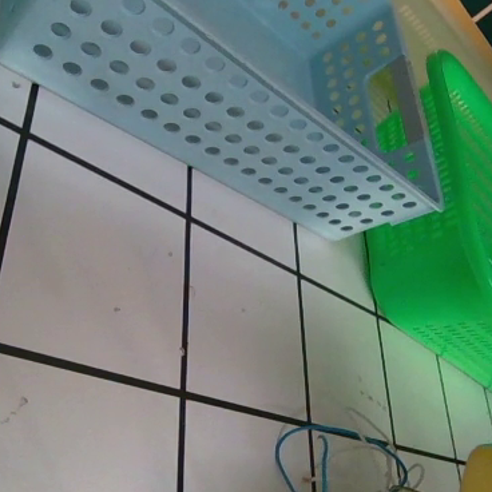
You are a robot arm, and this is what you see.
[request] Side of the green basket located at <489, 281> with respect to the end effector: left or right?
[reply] Right, I think.
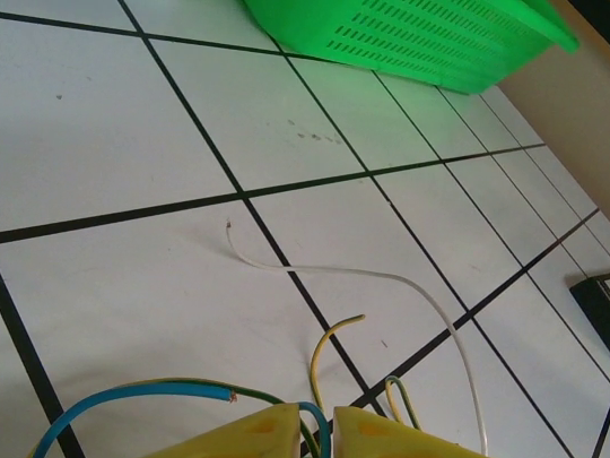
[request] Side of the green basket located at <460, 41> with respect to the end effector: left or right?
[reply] Right, I think.
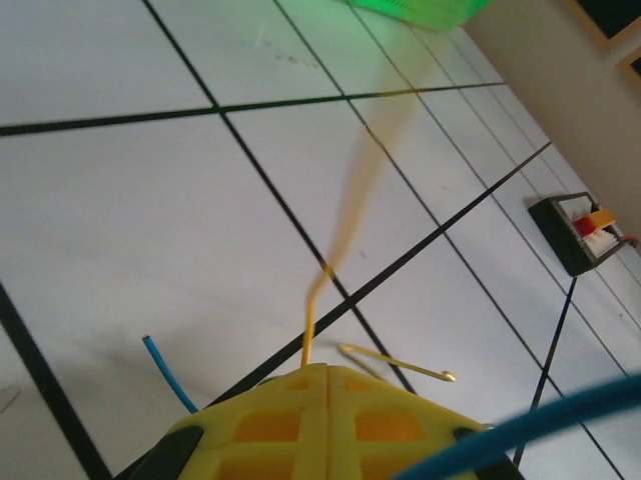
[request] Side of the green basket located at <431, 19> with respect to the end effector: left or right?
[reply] Right, I think.
